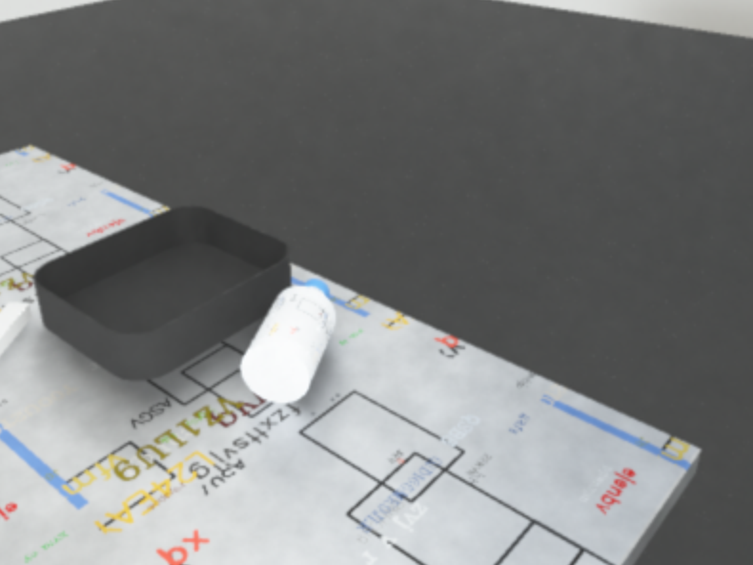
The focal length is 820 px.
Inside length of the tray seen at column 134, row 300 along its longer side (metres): 0.229
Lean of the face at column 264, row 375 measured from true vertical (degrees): 0
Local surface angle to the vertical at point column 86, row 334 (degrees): 0
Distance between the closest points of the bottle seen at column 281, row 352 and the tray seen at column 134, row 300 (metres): 0.031
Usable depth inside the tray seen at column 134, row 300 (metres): 0.051
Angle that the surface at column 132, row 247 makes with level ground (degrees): 90
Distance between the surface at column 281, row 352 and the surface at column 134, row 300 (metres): 0.256
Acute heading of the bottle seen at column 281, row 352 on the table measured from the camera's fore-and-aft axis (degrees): 11
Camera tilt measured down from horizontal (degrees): 32
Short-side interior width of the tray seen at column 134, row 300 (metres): 0.194
